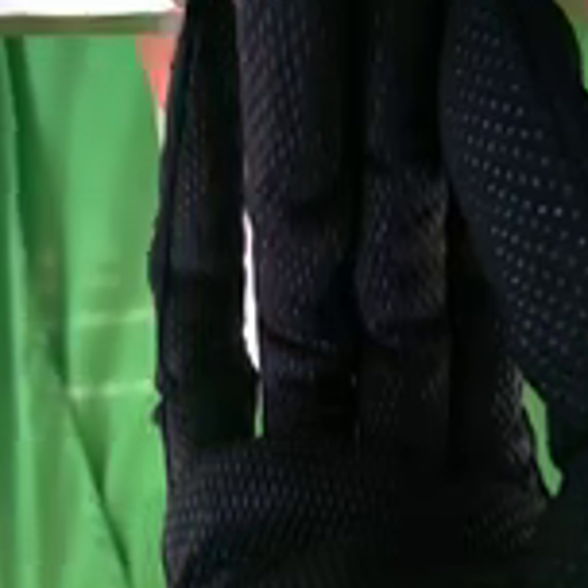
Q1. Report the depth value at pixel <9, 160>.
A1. It's roughly 1.27 m from the lens.

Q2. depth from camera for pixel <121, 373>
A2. Estimated at 1.36 m.

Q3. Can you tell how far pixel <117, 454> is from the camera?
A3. It's roughly 1.43 m from the lens.

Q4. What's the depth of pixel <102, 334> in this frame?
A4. Roughly 1.34 m from the viewpoint.

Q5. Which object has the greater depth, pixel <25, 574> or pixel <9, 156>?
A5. Pixel <25, 574> sits farther back.

